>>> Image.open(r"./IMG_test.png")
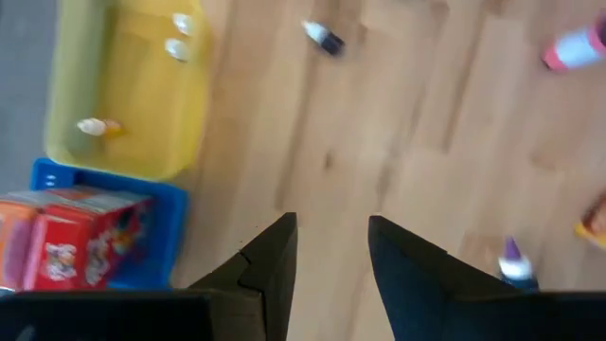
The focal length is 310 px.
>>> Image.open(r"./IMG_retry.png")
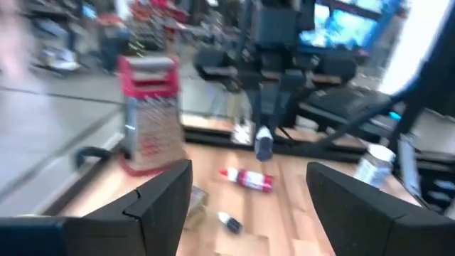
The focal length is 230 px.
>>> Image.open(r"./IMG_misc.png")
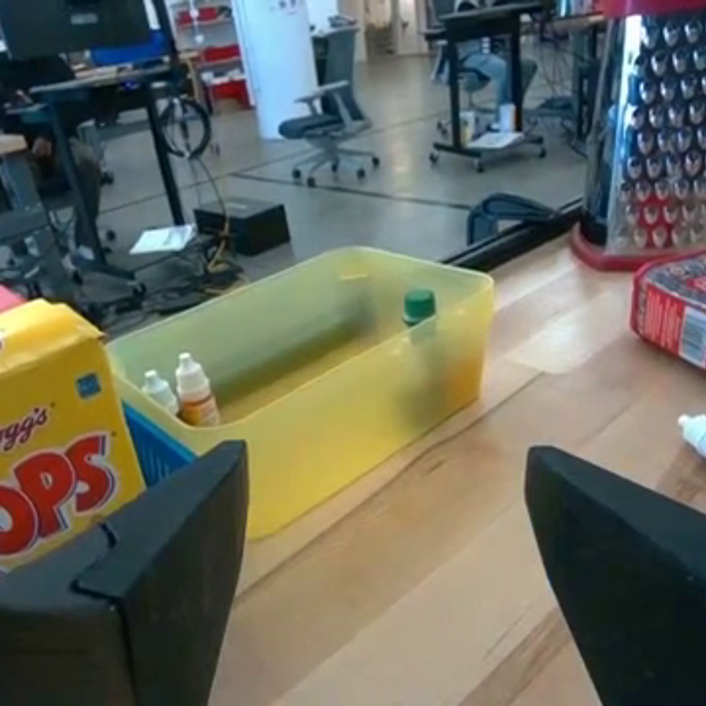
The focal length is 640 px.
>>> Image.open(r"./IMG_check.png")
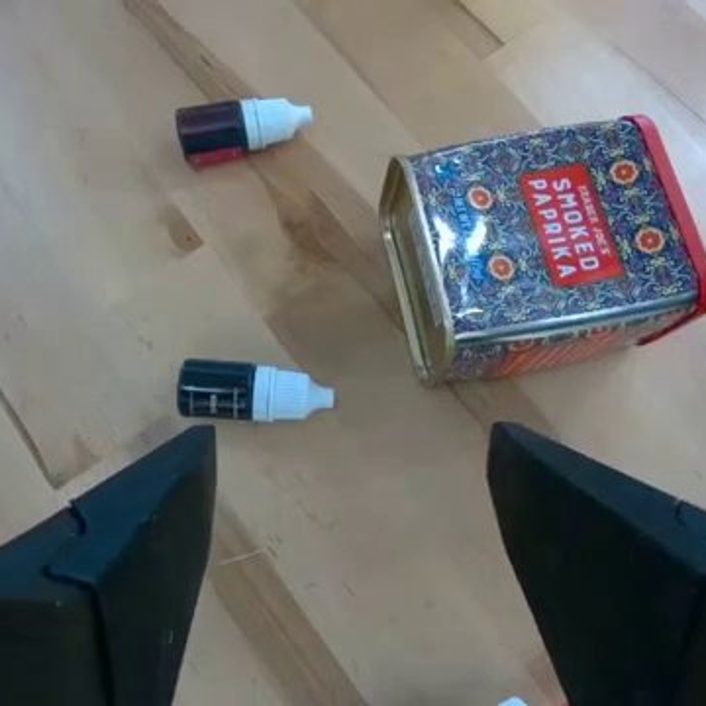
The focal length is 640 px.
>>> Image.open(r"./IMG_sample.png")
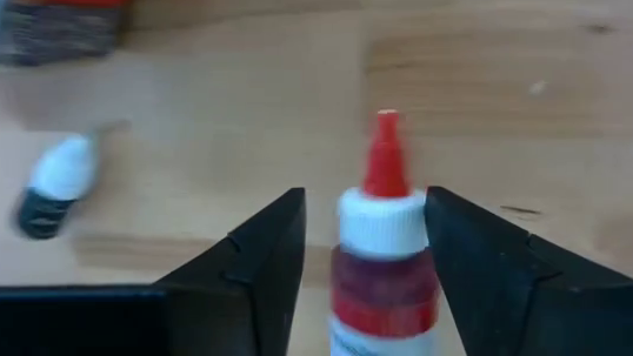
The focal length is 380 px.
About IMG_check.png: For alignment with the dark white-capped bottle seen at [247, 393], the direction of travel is left.
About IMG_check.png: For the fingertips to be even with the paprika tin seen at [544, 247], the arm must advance 3.4 inches.
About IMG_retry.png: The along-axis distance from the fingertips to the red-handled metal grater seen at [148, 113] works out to 14.0 inches.
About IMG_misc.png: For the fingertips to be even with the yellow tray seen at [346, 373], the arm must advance 6.4 inches.
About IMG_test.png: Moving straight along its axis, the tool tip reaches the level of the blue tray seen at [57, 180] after 7.9 inches.
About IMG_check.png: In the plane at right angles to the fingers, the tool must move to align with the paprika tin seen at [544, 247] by 2.3 inches to the right and 0.8 inches up.
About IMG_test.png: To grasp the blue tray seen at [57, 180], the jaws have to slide left.
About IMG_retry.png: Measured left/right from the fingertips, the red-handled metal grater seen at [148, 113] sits 7.0 inches to the left.
